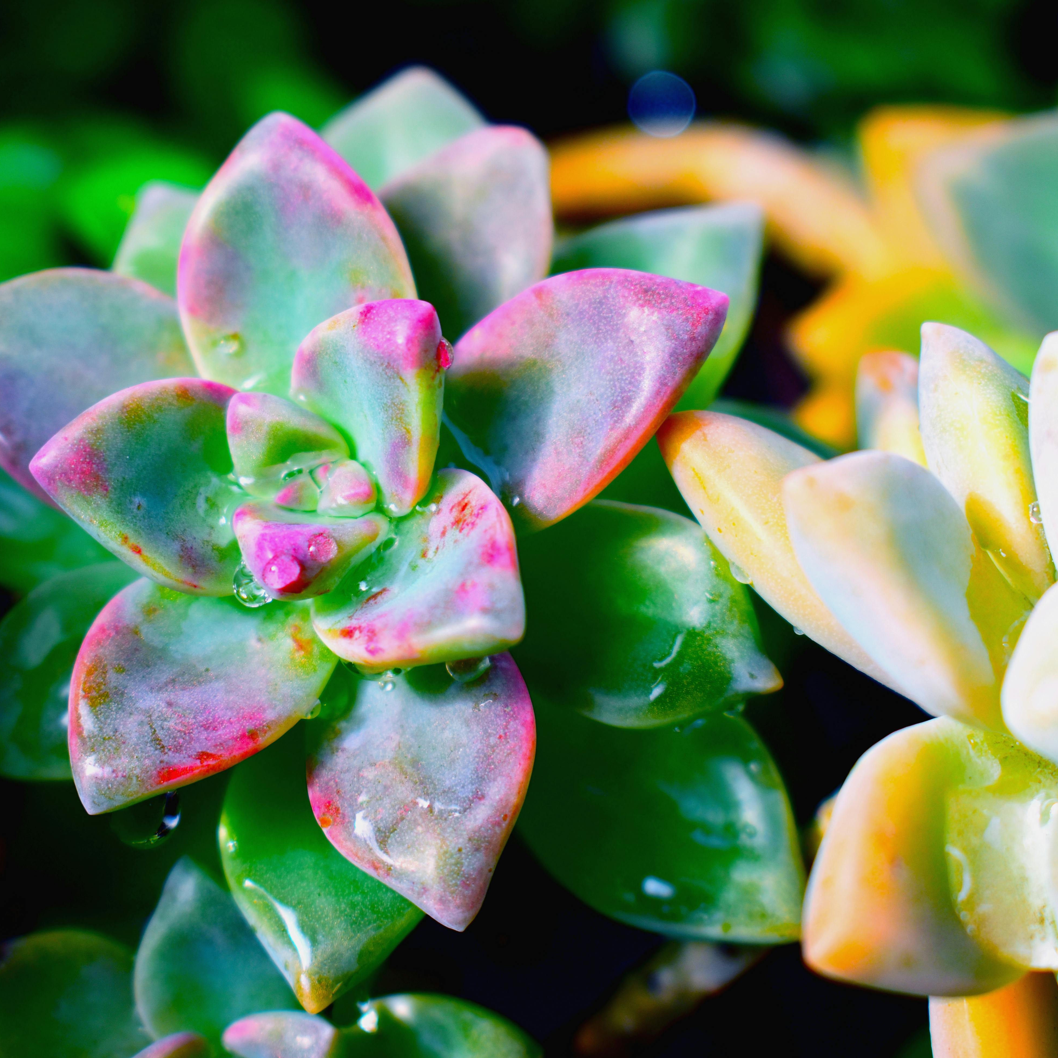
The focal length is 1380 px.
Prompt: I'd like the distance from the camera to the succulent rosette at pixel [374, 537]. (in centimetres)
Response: It's 11.3 centimetres away.

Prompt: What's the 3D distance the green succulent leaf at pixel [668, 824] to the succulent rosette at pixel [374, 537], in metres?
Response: Roughly 0.035 metres.

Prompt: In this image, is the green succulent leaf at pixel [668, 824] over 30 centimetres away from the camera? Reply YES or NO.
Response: NO

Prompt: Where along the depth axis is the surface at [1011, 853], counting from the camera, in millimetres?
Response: Estimated at 101 millimetres.

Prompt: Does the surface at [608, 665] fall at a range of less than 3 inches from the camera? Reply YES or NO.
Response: NO

